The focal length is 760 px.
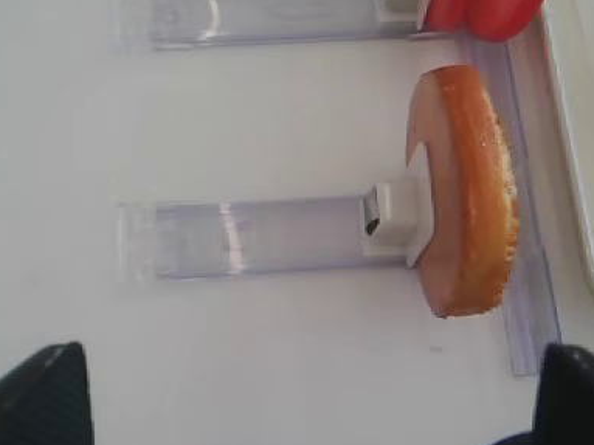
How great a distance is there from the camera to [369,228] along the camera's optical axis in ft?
1.015

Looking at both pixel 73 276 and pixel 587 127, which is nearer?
pixel 73 276

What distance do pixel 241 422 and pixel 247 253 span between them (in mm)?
71

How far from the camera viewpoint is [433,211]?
0.276 metres

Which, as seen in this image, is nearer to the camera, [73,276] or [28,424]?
[28,424]

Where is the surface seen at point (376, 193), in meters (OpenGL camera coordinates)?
(0.032, 0.012, -0.302)

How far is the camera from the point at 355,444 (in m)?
0.313

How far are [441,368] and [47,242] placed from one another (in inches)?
6.97

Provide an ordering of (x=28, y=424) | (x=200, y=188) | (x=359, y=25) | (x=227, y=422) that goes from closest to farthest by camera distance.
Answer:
(x=28, y=424) < (x=227, y=422) < (x=200, y=188) < (x=359, y=25)

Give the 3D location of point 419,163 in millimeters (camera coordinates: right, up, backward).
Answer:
(47, 23, -292)

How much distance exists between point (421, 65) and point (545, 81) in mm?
60

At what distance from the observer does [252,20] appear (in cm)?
36.6

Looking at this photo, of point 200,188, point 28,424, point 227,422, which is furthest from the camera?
point 200,188

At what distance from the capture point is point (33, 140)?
344 mm

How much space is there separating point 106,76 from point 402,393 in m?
0.196

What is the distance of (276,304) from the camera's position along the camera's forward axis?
0.327 meters

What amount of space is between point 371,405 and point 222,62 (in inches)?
6.71

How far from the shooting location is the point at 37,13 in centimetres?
36.3

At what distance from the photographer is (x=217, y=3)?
368 mm

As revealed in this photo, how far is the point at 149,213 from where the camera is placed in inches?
13.25

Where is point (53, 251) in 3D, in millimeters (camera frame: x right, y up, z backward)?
(-105, -13, -330)

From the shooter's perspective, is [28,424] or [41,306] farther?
[41,306]

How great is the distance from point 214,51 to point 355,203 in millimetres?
100
